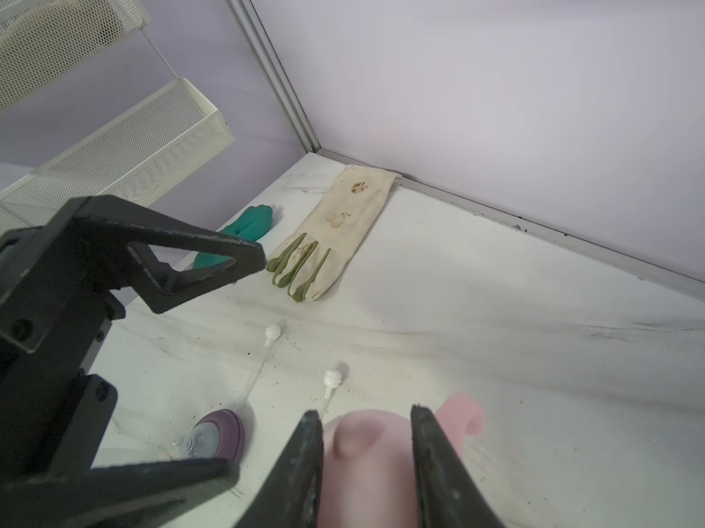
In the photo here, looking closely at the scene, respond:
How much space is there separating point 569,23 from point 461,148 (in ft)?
0.537

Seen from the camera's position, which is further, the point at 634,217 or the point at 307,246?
the point at 307,246

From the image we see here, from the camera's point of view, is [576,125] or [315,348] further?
[315,348]

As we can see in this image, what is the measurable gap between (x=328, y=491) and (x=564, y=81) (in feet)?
1.026

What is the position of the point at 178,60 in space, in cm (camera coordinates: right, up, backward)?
(-30.0, 32.9, -52.0)

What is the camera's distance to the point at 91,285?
0.498 feet

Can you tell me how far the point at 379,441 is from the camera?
3.95 inches

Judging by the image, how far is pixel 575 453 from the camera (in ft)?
0.695

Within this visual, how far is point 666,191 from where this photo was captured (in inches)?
9.07

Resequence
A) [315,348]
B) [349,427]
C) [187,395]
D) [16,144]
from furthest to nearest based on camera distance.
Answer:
[16,144] → [187,395] → [315,348] → [349,427]

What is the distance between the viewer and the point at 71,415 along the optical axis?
125 mm

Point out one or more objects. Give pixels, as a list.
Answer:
- pink cap (368, 466)

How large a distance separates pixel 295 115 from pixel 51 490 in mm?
692

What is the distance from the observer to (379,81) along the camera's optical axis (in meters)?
0.410

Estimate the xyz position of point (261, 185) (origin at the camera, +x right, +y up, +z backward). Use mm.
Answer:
(-207, 169, -687)

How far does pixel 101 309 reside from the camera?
6.19 inches

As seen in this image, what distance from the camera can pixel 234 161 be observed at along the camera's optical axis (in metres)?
0.635

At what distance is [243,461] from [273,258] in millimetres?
255
